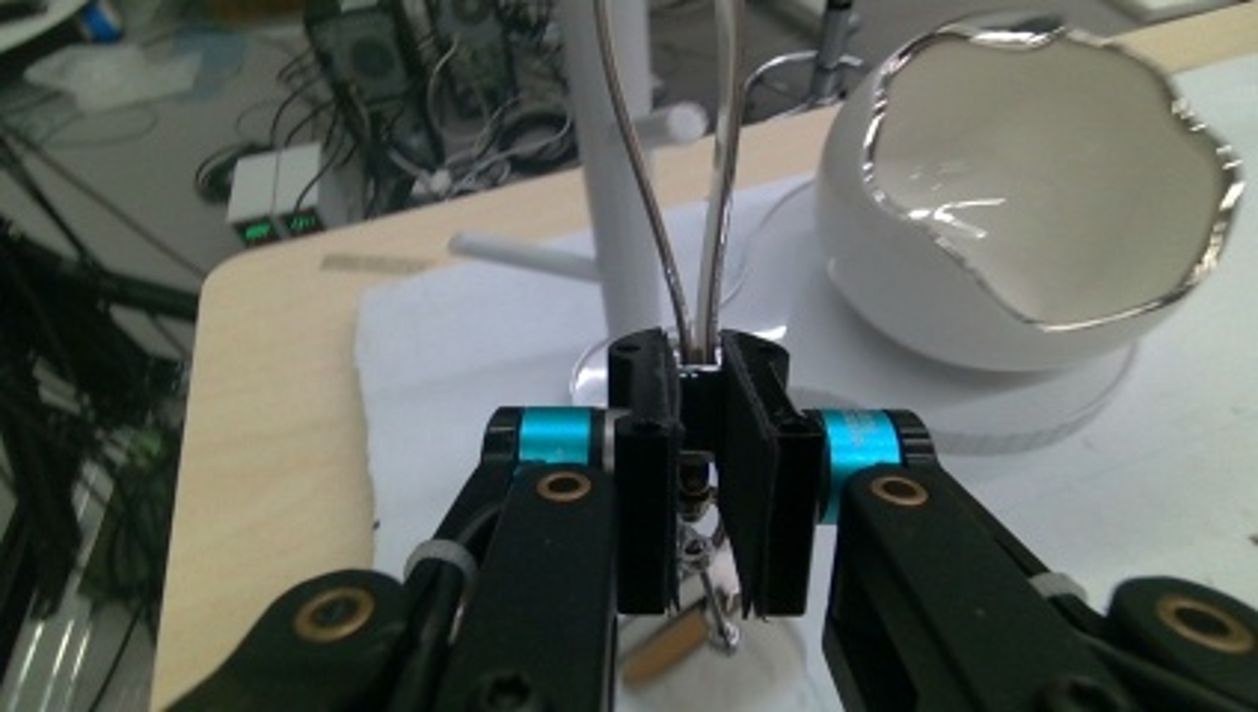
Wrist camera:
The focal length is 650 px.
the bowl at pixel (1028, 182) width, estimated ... 123 millimeters.
